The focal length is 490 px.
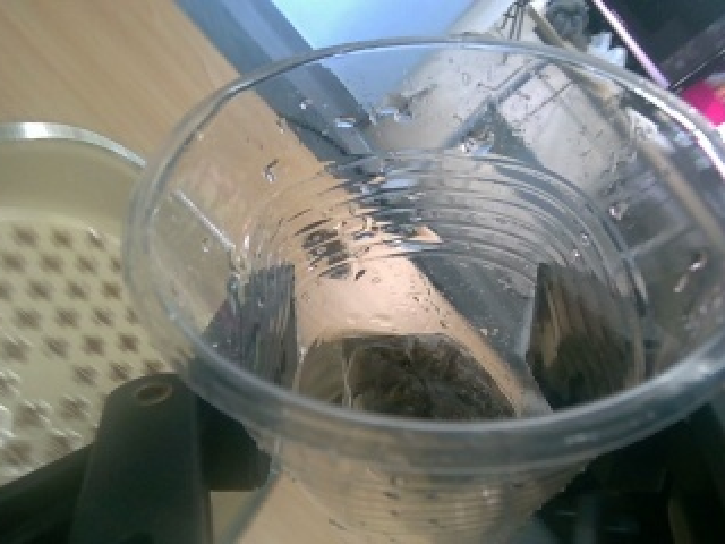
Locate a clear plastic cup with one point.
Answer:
(461, 261)

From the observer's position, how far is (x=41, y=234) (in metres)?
0.176

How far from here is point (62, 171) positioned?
17.4cm

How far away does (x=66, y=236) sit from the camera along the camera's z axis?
18.0 centimetres

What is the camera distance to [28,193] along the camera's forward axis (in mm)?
172

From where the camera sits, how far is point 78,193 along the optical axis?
18.0 cm

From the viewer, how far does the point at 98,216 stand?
0.609 feet

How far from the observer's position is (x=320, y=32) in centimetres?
172.4

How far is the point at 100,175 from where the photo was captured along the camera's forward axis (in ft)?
0.594
